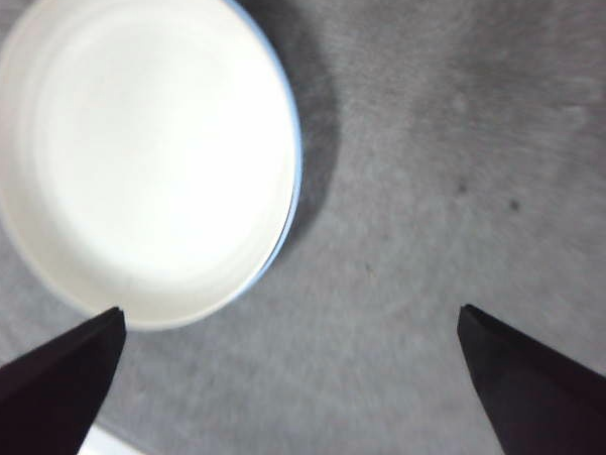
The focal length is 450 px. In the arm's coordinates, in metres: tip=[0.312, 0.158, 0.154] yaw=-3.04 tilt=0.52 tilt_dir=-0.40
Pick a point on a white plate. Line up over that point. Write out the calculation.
White plate: pixel (143, 152)
Going straight down, the gripper lands at: (402, 240)
Offset right in the picture ≈ -0.159 m
Offset up in the picture ≈ 0.043 m
Picture right, in the arm's axes = (cos(yaw), sin(yaw)) = (cos(-3.04), sin(-3.04)) = (-0.995, -0.101)
Picture up, in the arm's axes = (-sin(yaw), cos(yaw)) = (0.101, -0.995)
Move = offset right × picture right + offset up × picture up = -0.159 × (-0.995, -0.101) + 0.043 × (0.101, -0.995) = (0.163, -0.027) m
Target = tip + move = (0.312, 0.158) + (0.163, -0.027) = (0.475, 0.131) m
Length of the move = √(0.163² + (-0.027)²) = 0.165 m
Already lined up (within 0.02 m)? 0.165 ≥ 0.02, so no
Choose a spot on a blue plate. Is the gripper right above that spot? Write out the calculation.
Blue plate: pixel (293, 187)
Going straight down, the gripper lands at: (402, 240)
Offset right in the picture ≈ -0.054 m
Offset up in the picture ≈ 0.027 m
Picture right, in the arm's axes = (cos(yaw), sin(yaw)) = (cos(-3.04), sin(-3.04)) = (-0.995, -0.101)
Picture up, in the arm's axes = (-sin(yaw), cos(yaw)) = (0.101, -0.995)
Move = offset right × picture right + offset up × picture up = -0.054 × (-0.995, -0.101) + 0.027 × (0.101, -0.995) = (0.056, -0.021) m
Target = tip + move = (0.312, 0.158) + (0.056, -0.021) = (0.368, 0.137) m
Length of the move = √(0.056² + (-0.021)²) = 0.060 m
Lined up (within 0.02 m)? 0.060 ≥ 0.02, so no
